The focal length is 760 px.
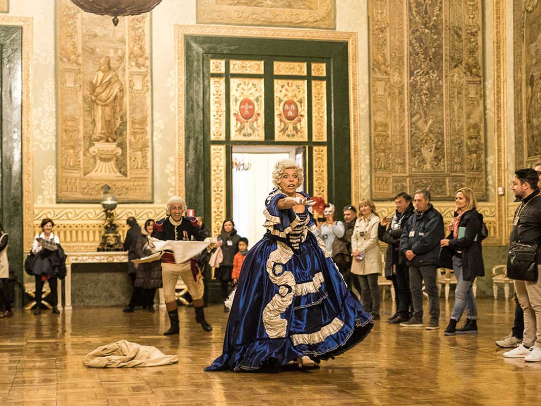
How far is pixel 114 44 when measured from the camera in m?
13.0

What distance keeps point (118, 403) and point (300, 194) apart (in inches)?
89.2

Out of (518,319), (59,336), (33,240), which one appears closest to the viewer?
(518,319)

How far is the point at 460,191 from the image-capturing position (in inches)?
315

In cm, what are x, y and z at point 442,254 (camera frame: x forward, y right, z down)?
(828, 187, 55)

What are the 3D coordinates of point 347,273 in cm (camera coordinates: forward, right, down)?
(1026, 103, 94)

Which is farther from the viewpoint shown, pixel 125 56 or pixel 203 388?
pixel 125 56

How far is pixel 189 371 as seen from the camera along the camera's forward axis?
19.1 feet

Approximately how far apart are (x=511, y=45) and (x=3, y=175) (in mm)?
9158

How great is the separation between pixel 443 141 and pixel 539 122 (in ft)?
5.60

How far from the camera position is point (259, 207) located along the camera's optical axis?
1881 centimetres

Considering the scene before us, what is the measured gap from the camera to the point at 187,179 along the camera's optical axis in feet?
43.0

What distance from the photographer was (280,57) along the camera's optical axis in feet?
44.4

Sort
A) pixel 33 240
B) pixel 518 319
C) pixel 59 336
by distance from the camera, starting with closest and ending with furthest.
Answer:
1. pixel 518 319
2. pixel 59 336
3. pixel 33 240

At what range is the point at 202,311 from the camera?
873 centimetres

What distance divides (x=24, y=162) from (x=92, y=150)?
3.61ft

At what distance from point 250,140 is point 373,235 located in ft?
14.6

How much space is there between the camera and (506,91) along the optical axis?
45.6 feet

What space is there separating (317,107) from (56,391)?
9383mm

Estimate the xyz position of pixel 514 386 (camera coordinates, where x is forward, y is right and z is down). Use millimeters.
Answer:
(5041, 1612, 1212)

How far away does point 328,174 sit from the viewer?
13.6 m

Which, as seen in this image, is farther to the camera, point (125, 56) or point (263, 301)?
point (125, 56)

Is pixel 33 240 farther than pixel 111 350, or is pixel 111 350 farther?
pixel 33 240
